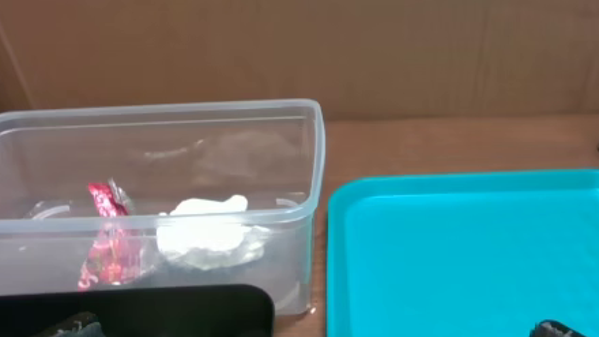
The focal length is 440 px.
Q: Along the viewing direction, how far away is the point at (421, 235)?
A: 14.9 in.
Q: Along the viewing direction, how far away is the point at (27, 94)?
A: 27.0 in.
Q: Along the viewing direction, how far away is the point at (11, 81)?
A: 26.8 in.
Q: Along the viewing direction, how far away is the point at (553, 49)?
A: 21.5 in.
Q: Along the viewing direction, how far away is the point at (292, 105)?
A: 15.9 in.
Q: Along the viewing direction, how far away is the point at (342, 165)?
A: 19.9 in.
